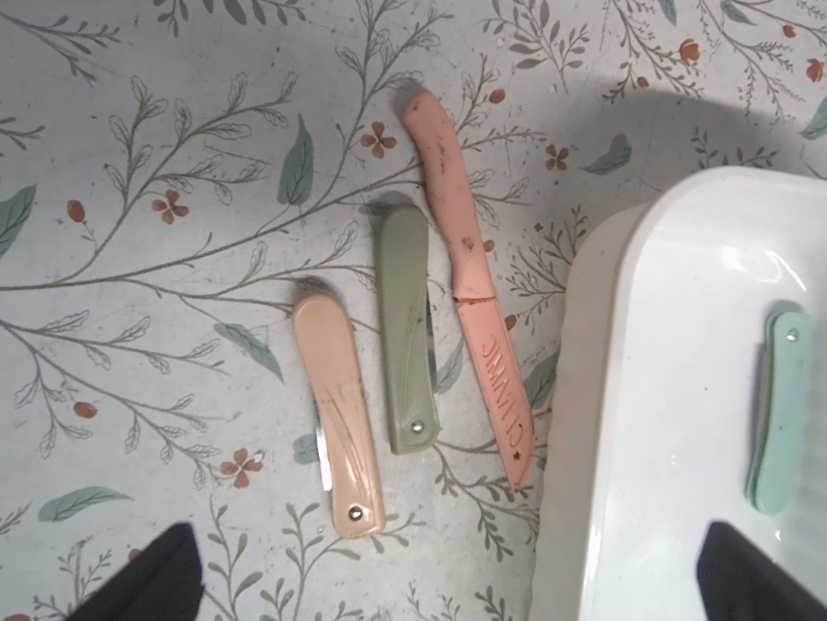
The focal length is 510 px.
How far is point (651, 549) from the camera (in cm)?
25.2
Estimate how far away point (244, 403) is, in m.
0.212
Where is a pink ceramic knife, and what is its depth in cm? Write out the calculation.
Pixel: (424, 118)
Edges: (420, 94), (528, 473)
Size in pixels = √((528 − 420)² + (473 − 94)²) = 394 px
True size ≈ 16.7 cm
Depth = focal length × true size / size in pixels = 510 × 16.7 / 394 = 21.6 cm
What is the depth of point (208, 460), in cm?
20.9
